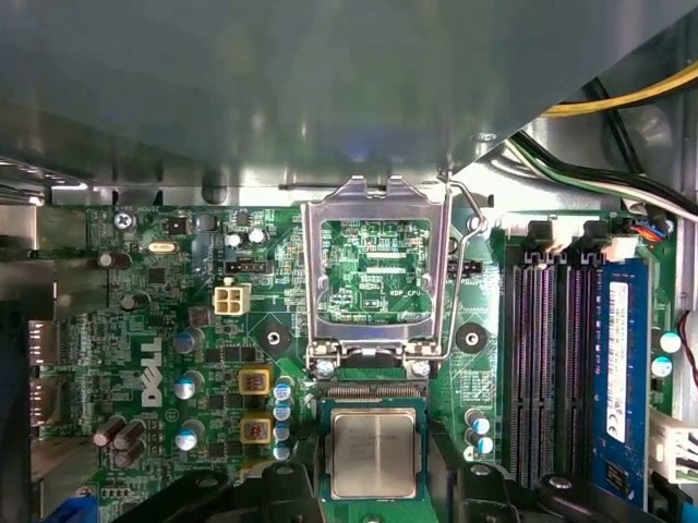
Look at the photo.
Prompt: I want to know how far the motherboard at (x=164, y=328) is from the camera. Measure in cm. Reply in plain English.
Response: The distance from the camera to the motherboard at (x=164, y=328) comes out to 16.3 cm.

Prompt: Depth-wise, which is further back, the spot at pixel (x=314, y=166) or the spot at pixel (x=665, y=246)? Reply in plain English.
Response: When the spot at pixel (x=314, y=166) and the spot at pixel (x=665, y=246) are compared by camera distance, the farther is the spot at pixel (x=665, y=246).

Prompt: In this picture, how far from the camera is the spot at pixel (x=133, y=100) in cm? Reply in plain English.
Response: The spot at pixel (x=133, y=100) lies at roughly 7.5 cm from the camera.

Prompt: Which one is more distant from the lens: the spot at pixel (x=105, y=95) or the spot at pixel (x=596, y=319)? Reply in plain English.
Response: Between the spot at pixel (x=105, y=95) and the spot at pixel (x=596, y=319), the one lying at greater depth is the spot at pixel (x=596, y=319).

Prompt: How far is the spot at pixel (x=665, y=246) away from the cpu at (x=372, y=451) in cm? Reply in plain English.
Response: Measured in 3D, the distance from the spot at pixel (x=665, y=246) to the cpu at (x=372, y=451) is 13.8 cm.

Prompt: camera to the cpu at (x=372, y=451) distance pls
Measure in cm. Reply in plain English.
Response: Relative to the camera, the cpu at (x=372, y=451) sits at a depth of 15.1 cm.

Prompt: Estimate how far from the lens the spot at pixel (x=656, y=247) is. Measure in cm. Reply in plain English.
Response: The spot at pixel (x=656, y=247) has a depth from the camera of 16.7 cm.

